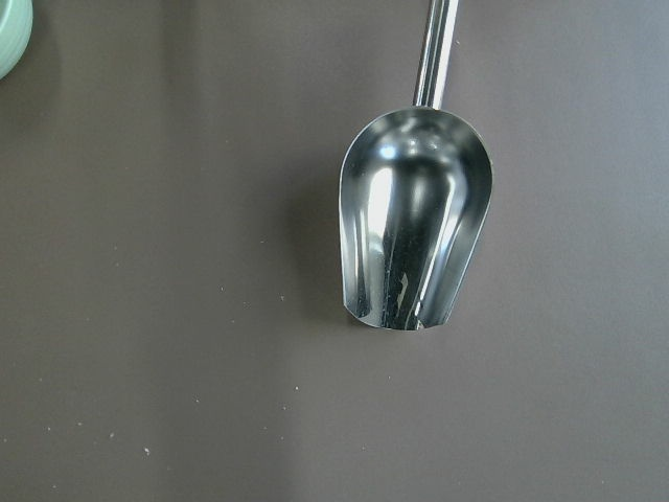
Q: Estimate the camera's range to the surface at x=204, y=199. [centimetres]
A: 34.6 cm
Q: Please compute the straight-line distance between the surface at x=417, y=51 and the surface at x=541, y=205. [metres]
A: 0.141 m
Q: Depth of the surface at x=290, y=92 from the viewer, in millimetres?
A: 350 mm
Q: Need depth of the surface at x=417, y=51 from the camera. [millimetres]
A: 350 mm
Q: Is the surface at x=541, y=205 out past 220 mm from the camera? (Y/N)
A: Y
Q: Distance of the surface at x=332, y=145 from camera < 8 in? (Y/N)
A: N
